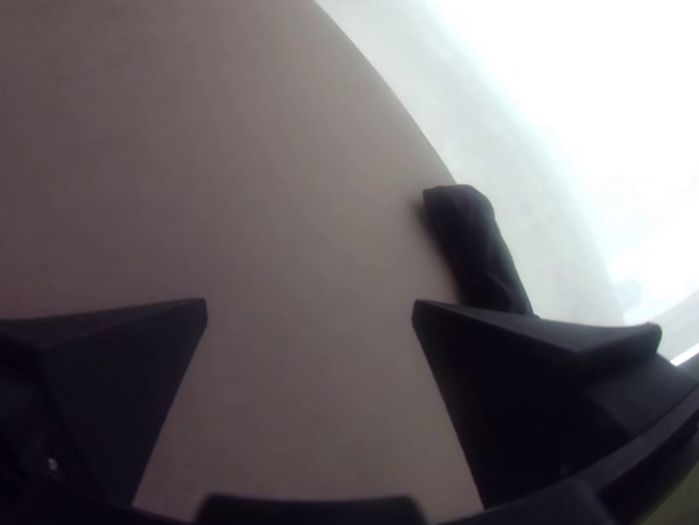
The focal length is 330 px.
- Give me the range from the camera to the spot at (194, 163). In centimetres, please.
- In this image, the depth of the spot at (194, 163) is roughly 14.7 centimetres.
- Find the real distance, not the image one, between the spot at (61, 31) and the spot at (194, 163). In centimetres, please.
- Going straight from the spot at (61, 31) to the spot at (194, 163) covers 13.0 centimetres.
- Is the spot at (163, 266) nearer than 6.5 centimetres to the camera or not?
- No.
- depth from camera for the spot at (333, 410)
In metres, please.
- Seen from the camera, the spot at (333, 410) lies at a depth of 0.152 metres.
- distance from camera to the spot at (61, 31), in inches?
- From where the picture was taken, the spot at (61, 31) is about 4.0 inches away.
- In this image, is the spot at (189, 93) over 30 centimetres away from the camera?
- No.
